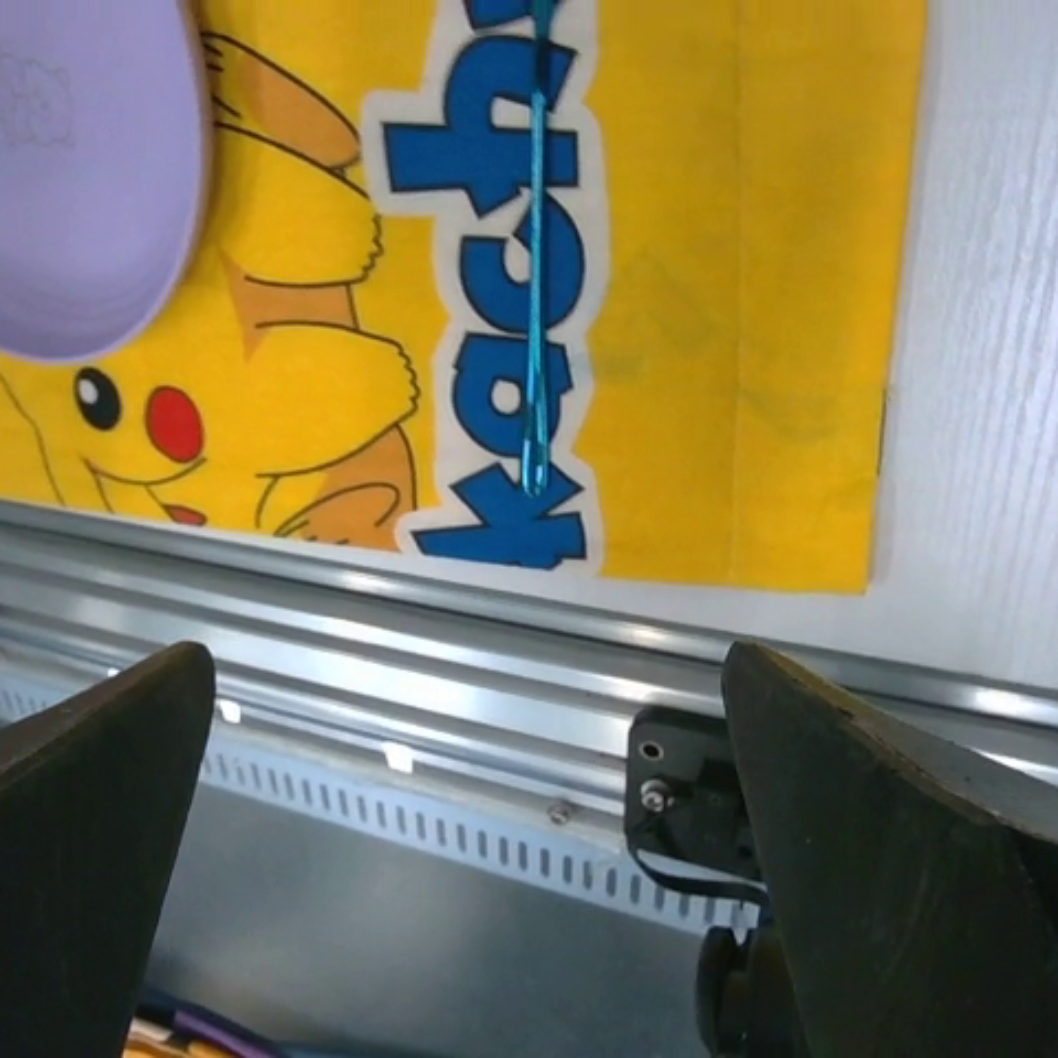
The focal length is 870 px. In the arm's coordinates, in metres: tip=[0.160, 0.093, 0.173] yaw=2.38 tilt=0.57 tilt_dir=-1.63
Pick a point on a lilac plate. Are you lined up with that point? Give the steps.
Lilac plate: pixel (18, 148)
Going straight down, the gripper lands at: (664, 400)
Gap right in the picture: about -0.269 m
Gap up in the picture: about 0.072 m
Picture right, in the arm's axes = (cos(yaw), sin(yaw)) = (cos(2.38), sin(2.38)) = (-0.724, 0.690)
Picture up, in the arm's axes = (-sin(yaw), cos(yaw)) = (-0.690, -0.724)
Move = gap right * picture right + gap up * picture up = -0.269 * (-0.724, 0.690) + 0.072 * (-0.690, -0.724) = (0.145, -0.238) m
Target = tip + move = (0.160, 0.093) + (0.145, -0.238) = (0.305, -0.145) m
Distance to move = sqrt(0.145^2 + (-0.238)^2) = 0.279 m
Lined up (within 0.02 m)? 0.279 >= 0.02, so no
